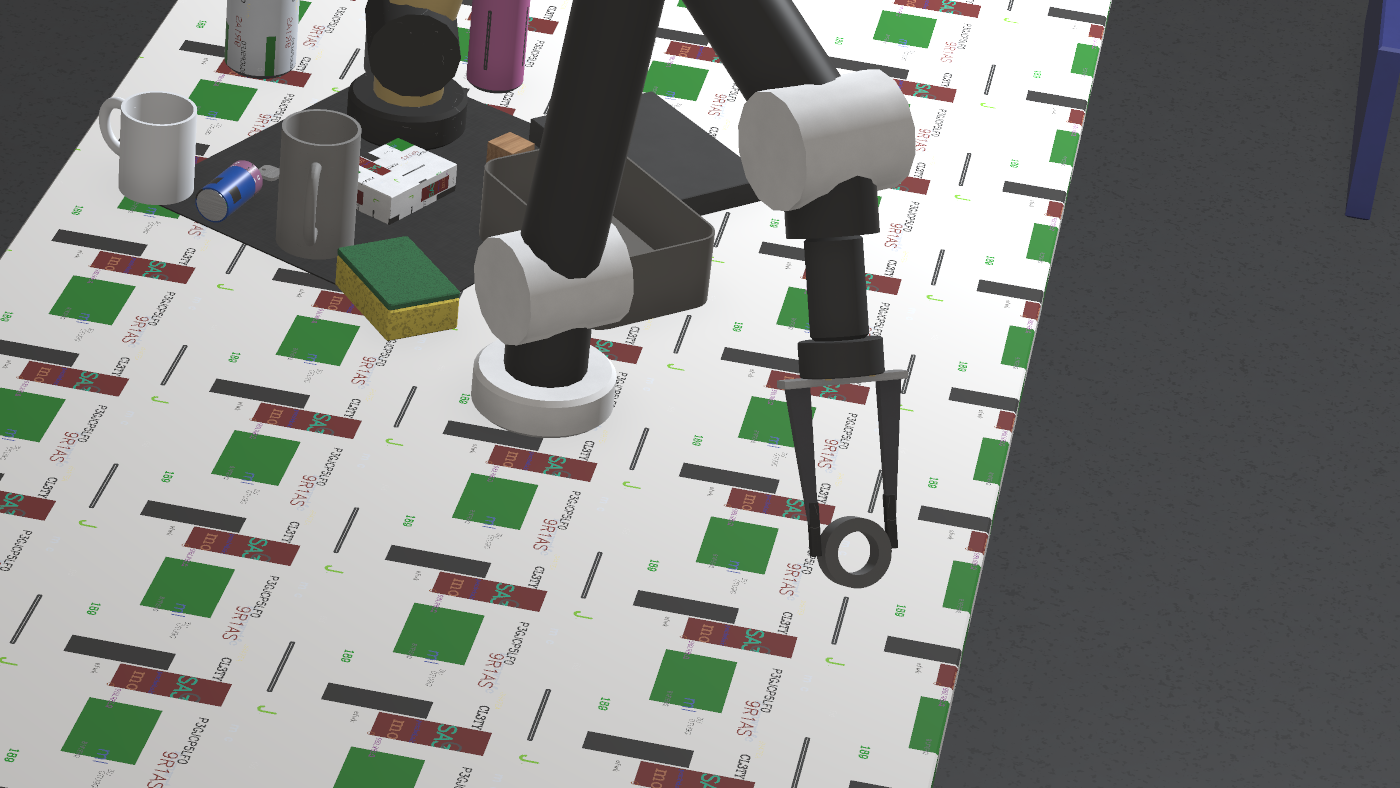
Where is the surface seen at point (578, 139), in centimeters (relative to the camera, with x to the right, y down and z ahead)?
(-9.4, -19.7, 329.4)

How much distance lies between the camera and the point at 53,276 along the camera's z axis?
3.581 meters

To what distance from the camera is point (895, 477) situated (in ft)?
10.280

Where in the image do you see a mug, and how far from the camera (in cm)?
(318, 183), 358.4 cm

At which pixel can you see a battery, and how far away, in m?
(228, 191), 3.675 m

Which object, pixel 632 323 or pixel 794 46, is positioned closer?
pixel 794 46

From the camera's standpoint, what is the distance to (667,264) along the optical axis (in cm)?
359.7

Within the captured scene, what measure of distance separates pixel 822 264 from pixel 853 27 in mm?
1088

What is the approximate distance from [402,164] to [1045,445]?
1.526m

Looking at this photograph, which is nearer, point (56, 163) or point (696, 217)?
point (696, 217)

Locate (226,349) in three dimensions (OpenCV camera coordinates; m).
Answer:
(-0.389, -0.037, 3.507)

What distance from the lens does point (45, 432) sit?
3369mm

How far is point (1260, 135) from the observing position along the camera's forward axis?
5.865 meters

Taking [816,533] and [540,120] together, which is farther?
[540,120]

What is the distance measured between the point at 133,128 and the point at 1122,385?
73.81 inches

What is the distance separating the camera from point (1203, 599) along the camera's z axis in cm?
483.8

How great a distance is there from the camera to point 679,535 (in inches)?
131.20

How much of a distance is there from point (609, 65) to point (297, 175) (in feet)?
1.504

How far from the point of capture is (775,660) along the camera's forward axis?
3.197 metres
